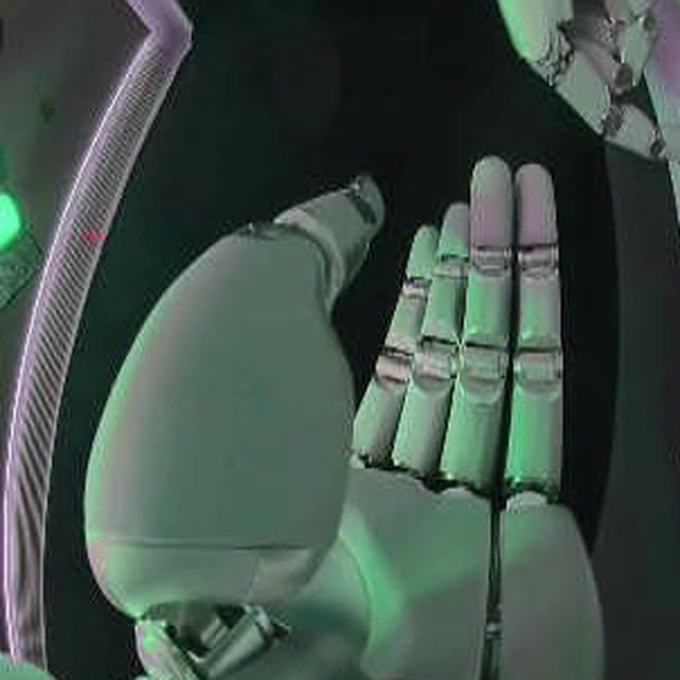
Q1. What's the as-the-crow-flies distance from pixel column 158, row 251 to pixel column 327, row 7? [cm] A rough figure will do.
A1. The actual distance between pixel column 158, row 251 and pixel column 327, row 7 is close to 110 centimeters.

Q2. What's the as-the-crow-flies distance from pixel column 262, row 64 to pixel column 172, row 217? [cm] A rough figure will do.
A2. The actual distance between pixel column 262, row 64 and pixel column 172, row 217 is close to 65 centimeters.

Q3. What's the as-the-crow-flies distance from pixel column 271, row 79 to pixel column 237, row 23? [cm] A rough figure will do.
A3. The actual distance between pixel column 271, row 79 and pixel column 237, row 23 is close to 63 centimeters.

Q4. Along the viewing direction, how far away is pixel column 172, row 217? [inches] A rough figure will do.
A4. In this image, the depth of pixel column 172, row 217 is roughly 41 inches.

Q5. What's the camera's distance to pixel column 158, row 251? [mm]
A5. The distance between the lens and pixel column 158, row 251 is 1045 millimeters.

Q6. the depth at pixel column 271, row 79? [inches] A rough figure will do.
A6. Pixel column 271, row 79 has a depth from the camera of 40 inches.

